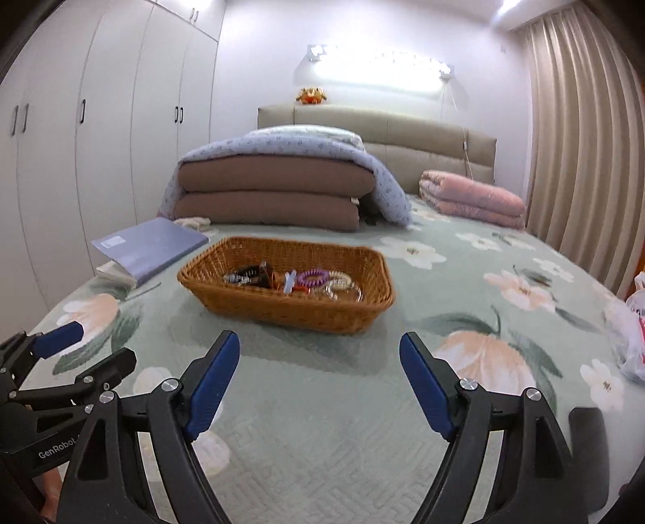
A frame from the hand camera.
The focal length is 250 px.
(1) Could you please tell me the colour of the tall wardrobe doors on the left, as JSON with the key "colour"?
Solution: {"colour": "white"}
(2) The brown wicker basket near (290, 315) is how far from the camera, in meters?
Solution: around 0.293 m
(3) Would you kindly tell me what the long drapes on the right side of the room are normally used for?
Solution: They are normally used to cover a window for privacy and to block out light.
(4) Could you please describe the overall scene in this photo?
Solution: The photo shows a bedroom with a large bed covered in a pale green floral sheet, with a wicker basket of small accessories resting on it. Folded bedding is stacked towards the padded headboard, with white wardrobes to the left and beige curtains to the right. Black gripper jaws with blue pads reach in from the bottom of the view.
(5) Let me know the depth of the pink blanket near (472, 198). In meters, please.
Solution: around 1.093 m
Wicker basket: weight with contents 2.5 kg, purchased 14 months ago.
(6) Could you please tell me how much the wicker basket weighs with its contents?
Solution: The wicker basket weighs 2.5 kg with its contents.
